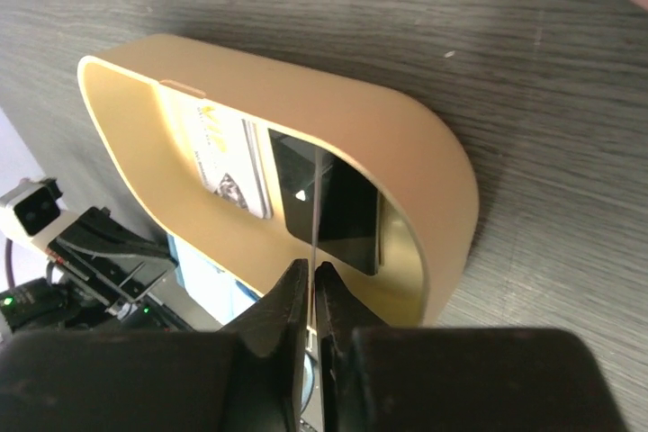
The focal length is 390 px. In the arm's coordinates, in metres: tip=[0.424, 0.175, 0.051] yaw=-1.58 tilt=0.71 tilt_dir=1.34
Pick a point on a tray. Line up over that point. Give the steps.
Tray: at (409, 153)
Where the gripper would land: (350, 231)
Offset right in the picture: about 0.028 m
Offset up in the picture: about 0.059 m
Picture right, in the arm's axes = (cos(yaw), sin(yaw)) = (cos(-1.58), sin(-1.58)) = (-0.009, -1.000)
Picture up, in the arm's axes = (-sin(yaw), cos(yaw)) = (1.000, -0.009)
Move = offset right * picture right + offset up * picture up = 0.028 * (-0.009, -1.000) + 0.059 * (1.000, -0.009) = (0.059, -0.029) m
Goal = tip + move = (0.424, 0.175) + (0.059, -0.029) = (0.483, 0.146) m
Length of the move = sqrt(0.059^2 + (-0.029)^2) = 0.066 m
Lined up before the move (within 0.02 m)? 0.066 >= 0.02, so no
